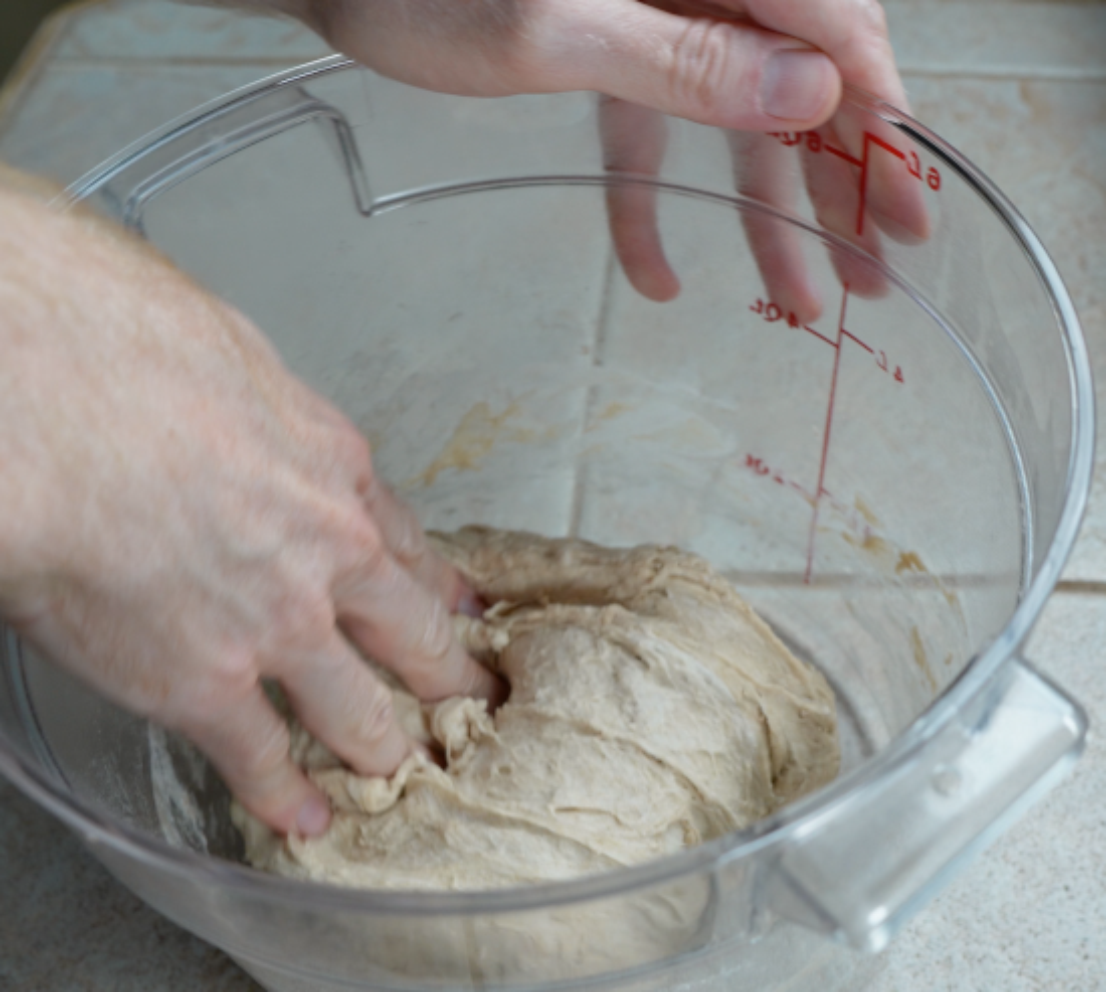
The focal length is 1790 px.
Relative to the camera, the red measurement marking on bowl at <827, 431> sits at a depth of 25.4in.
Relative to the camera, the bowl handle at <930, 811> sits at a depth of 17.1in.
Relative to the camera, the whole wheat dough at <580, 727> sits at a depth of 22.0in.
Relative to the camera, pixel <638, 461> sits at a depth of 27.4in.
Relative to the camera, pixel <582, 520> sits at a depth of 27.5in.
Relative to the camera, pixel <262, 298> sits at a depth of 24.7in.
